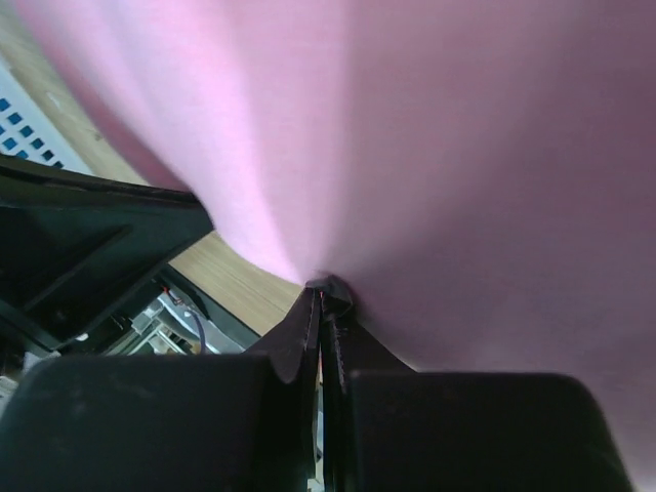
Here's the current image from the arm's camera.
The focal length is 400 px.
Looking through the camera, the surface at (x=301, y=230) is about 5 in away.
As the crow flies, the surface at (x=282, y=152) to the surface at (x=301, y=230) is 1 in.
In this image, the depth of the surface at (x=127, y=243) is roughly 7 in.
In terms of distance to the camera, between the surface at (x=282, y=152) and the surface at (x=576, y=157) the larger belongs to the surface at (x=282, y=152).
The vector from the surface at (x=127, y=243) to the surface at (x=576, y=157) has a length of 6 in.
